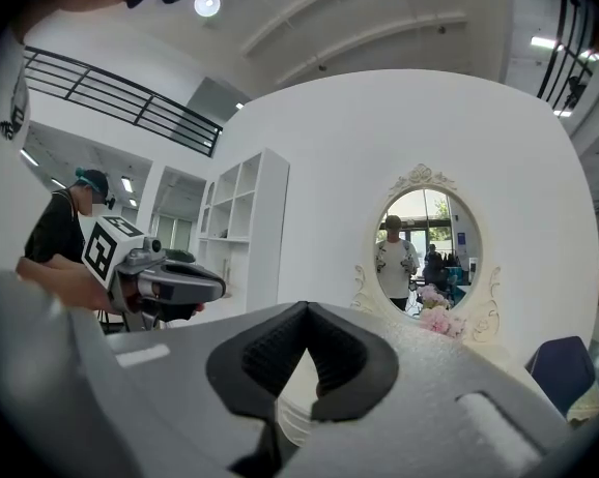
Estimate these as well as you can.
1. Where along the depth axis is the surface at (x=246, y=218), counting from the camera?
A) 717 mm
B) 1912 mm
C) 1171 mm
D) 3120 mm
C) 1171 mm
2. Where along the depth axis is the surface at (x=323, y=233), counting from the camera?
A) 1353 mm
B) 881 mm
B) 881 mm
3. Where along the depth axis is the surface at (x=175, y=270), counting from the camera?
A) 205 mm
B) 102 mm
A) 205 mm
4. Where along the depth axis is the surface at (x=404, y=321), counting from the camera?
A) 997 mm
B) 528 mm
B) 528 mm
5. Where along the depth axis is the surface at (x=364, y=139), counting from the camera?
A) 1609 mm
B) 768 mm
B) 768 mm
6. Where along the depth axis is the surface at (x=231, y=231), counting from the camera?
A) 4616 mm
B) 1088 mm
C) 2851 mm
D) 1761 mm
B) 1088 mm
